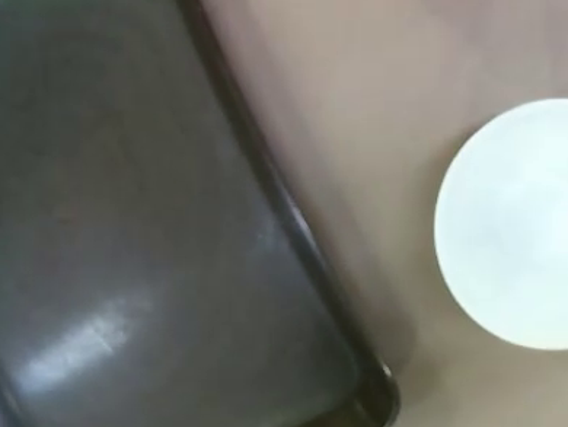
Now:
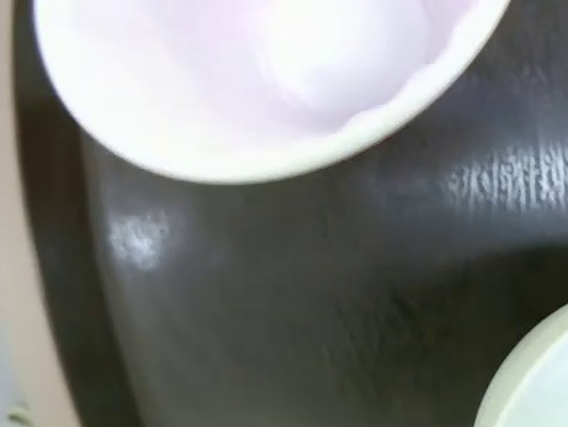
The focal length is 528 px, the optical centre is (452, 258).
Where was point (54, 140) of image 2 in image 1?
out of view
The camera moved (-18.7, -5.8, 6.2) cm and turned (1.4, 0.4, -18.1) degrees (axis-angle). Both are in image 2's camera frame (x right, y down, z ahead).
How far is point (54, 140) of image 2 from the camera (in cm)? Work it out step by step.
Match in image 1: out of view, so can't triangulate
Depth ≈ 17.3 cm
